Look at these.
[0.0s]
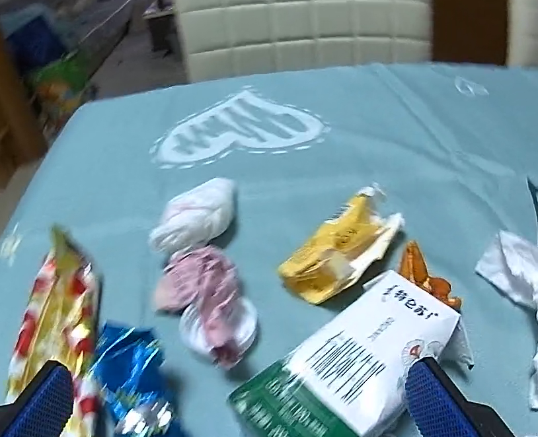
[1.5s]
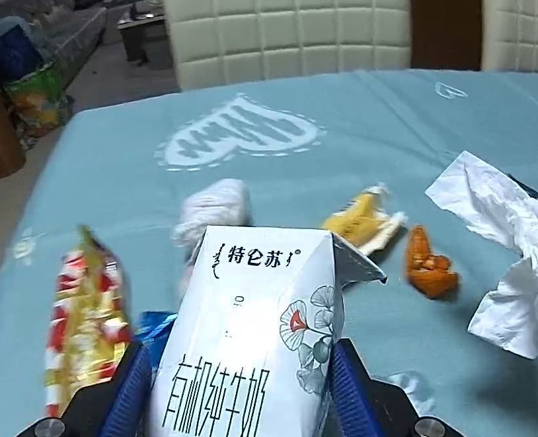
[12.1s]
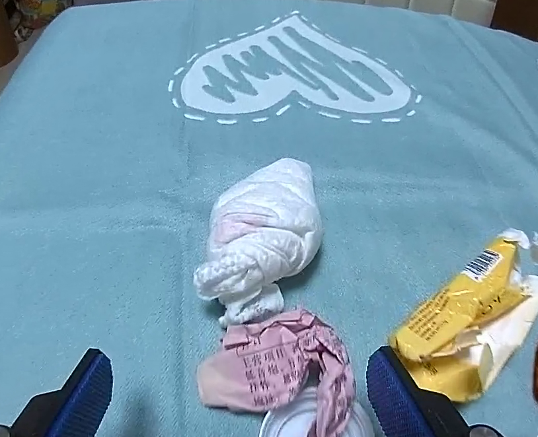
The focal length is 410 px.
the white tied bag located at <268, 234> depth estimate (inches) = 6.0
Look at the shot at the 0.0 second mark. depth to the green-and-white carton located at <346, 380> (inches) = 6.0
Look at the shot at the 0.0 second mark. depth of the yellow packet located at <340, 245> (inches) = 9.4
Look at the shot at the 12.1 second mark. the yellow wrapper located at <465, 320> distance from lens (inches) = 5.6
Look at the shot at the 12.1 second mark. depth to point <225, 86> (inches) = 10.0
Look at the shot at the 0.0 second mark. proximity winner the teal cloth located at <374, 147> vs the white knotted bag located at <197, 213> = white knotted bag
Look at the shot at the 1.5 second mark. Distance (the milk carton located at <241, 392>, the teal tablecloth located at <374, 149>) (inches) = 12.8
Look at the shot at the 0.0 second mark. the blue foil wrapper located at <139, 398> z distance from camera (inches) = 6.5
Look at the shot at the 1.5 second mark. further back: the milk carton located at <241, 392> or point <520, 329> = point <520, 329>
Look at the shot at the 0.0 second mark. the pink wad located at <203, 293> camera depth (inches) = 7.9
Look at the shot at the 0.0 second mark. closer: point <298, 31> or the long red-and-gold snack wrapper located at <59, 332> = long red-and-gold snack wrapper located at <59, 332>
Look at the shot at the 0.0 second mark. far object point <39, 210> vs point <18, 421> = point <39, 210>
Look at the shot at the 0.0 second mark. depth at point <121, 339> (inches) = 7.0
